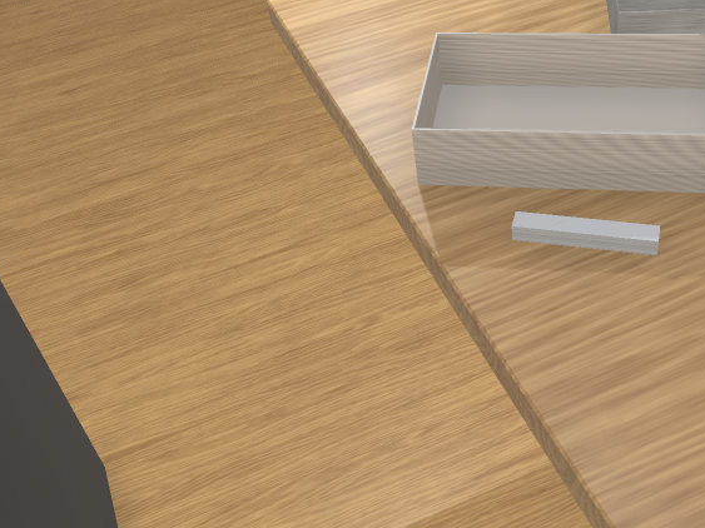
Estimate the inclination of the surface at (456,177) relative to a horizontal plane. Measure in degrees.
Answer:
90°
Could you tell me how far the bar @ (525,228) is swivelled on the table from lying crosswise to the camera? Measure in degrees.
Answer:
17°
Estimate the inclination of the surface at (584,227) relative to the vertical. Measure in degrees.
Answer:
89°
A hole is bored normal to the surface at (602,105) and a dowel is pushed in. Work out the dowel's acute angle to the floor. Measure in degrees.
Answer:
90°
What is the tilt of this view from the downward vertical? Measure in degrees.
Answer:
46°
